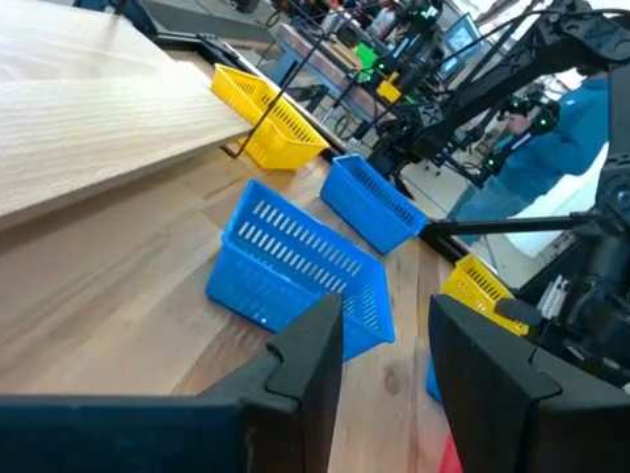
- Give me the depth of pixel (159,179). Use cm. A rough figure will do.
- Roughly 40 cm.
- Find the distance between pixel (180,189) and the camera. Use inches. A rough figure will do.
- About 16 in.
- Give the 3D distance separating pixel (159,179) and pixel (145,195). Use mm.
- Estimated: 35 mm.
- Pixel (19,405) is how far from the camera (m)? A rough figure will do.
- Around 0.04 m.
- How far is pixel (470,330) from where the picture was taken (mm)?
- Maybe 80 mm.
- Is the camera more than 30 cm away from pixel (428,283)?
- Yes
